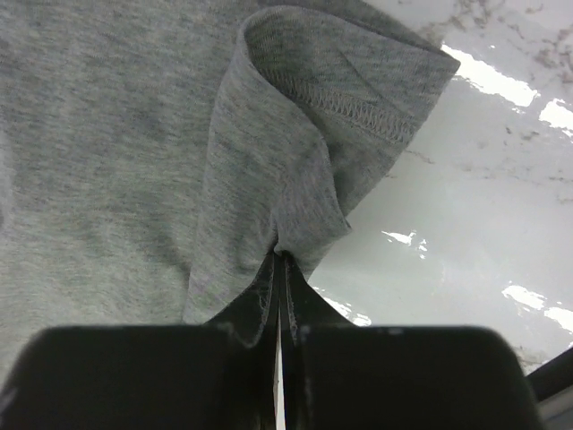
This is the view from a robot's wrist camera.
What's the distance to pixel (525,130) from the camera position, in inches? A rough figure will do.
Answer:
It's about 4 in away.
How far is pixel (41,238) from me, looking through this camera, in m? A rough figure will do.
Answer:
0.16 m or so.
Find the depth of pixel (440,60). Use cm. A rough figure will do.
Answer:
The camera is 10 cm from pixel (440,60).
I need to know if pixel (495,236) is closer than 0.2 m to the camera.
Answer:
yes
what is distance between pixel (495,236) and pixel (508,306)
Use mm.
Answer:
Roughly 34 mm in a straight line.
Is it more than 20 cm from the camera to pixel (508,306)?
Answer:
no
